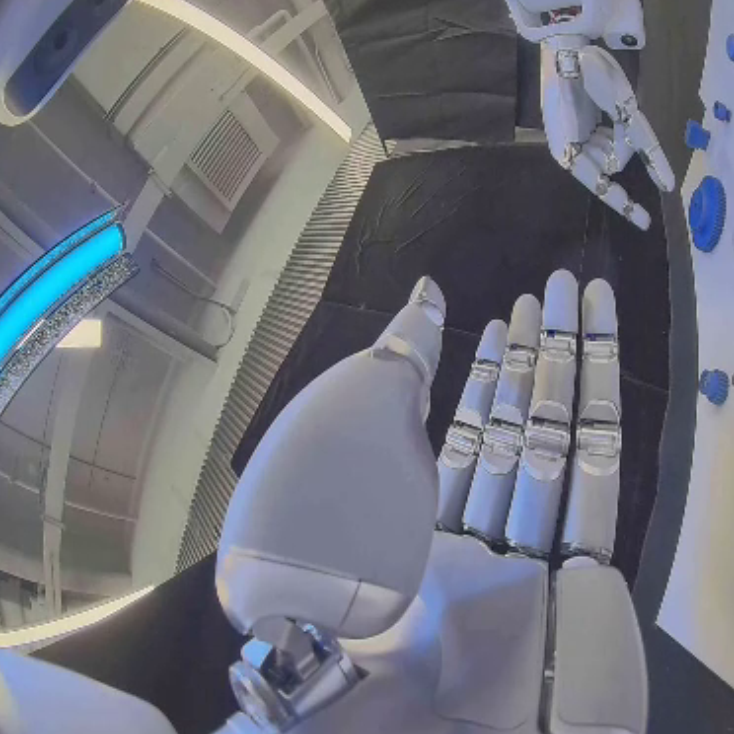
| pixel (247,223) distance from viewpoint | 183 centimeters |
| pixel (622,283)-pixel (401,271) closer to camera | pixel (622,283) |
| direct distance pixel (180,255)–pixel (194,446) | 107 centimeters |
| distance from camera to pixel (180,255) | 165 centimeters |
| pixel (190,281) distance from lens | 174 centimeters |
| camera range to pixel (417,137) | 117 centimeters |
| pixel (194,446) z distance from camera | 148 centimeters |
